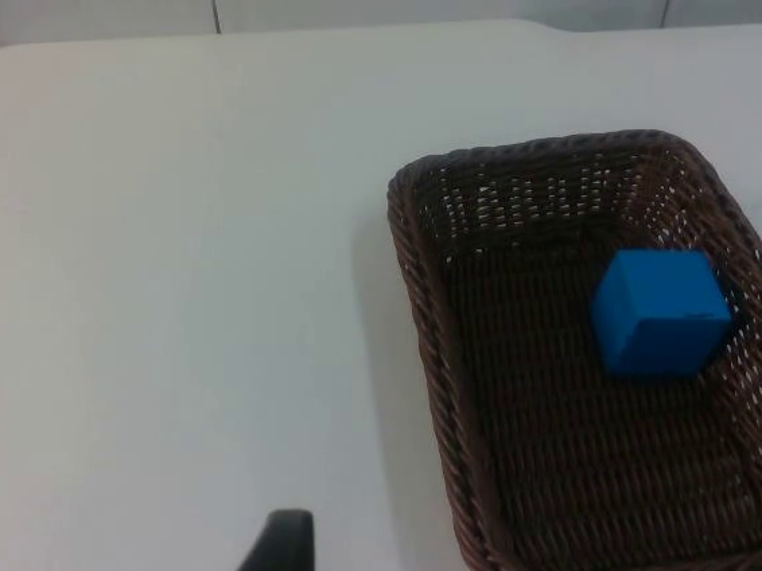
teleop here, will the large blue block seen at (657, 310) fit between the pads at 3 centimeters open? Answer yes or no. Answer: No
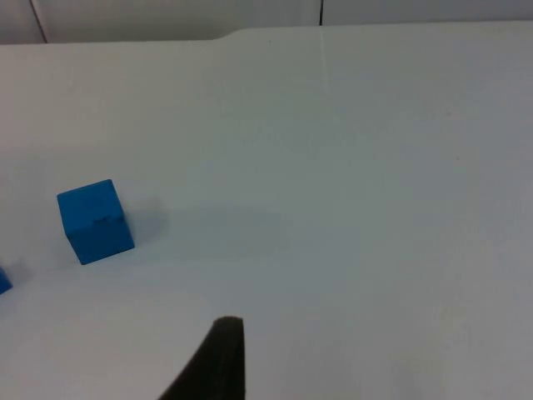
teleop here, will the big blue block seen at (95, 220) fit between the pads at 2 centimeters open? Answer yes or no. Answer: No
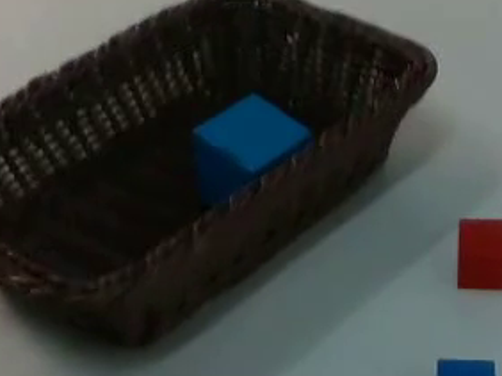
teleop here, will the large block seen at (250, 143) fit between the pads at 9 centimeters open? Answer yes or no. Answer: Yes
